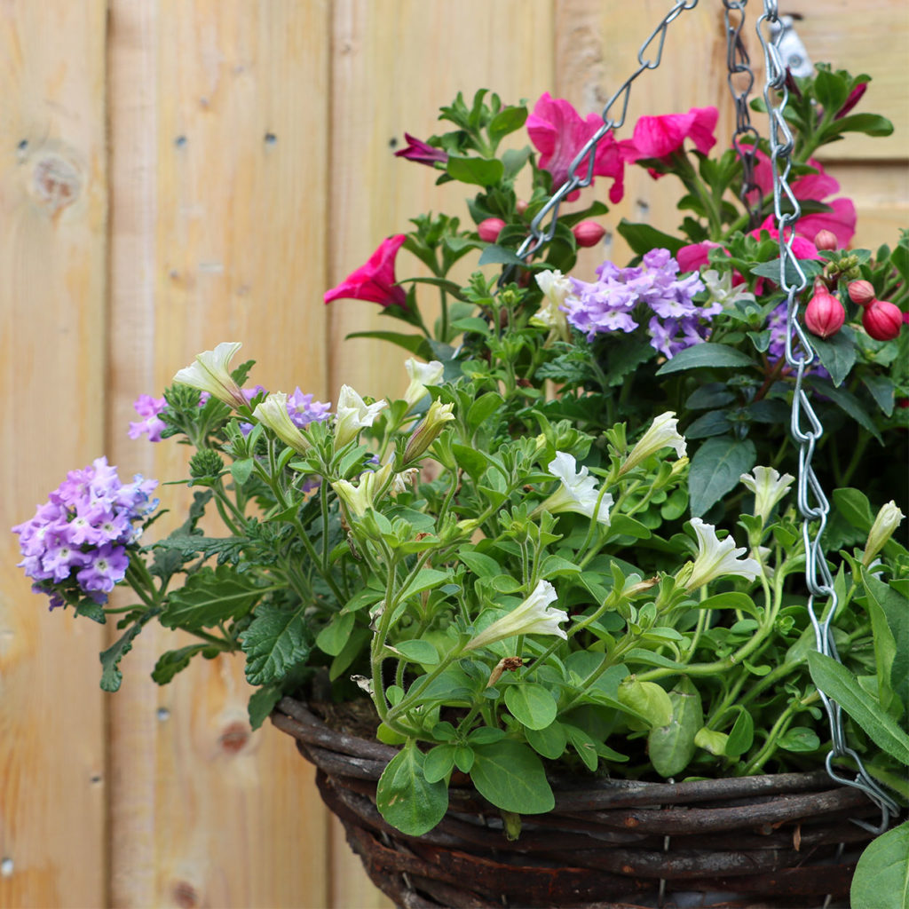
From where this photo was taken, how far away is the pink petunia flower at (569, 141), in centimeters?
62.0 centimeters
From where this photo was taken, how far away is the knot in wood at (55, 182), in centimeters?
71.5 centimeters
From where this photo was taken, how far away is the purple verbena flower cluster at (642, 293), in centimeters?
53.9 centimeters
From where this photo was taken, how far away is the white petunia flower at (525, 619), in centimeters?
41.4 centimeters
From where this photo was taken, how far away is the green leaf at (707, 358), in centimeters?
52.5 centimeters
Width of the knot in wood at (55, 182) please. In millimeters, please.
27 millimeters
